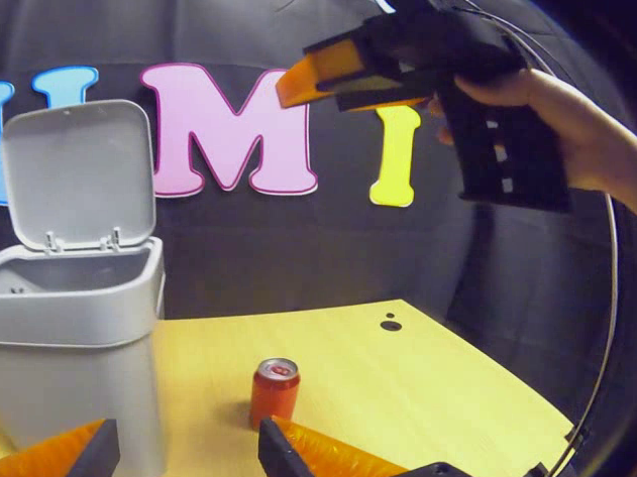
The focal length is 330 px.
From where the picture was taken, the spot at column 270, row 134 is about 62 centimeters away.
From where the picture was taken, the spot at column 63, row 424 is about 17 centimeters away.
The direct distance between the spot at column 375, row 469 and the spot at column 360, row 336 works out to 66 centimeters.
